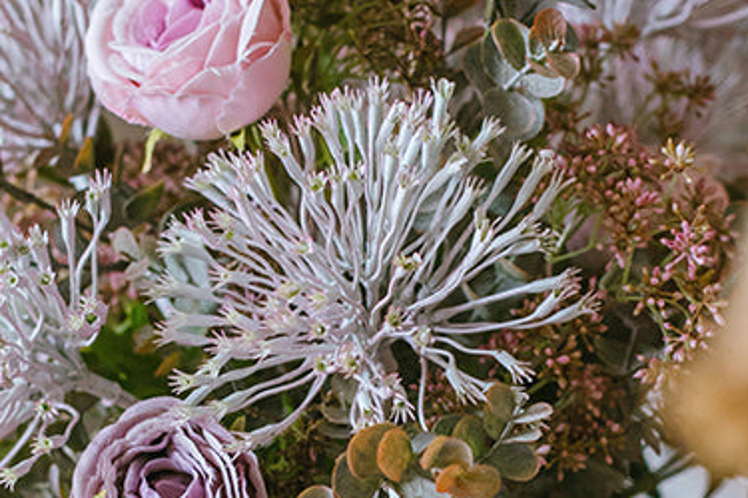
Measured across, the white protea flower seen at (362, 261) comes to 13.8 cm.
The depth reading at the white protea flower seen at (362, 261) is 92.1 cm.
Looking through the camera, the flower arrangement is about 91.7 cm away.
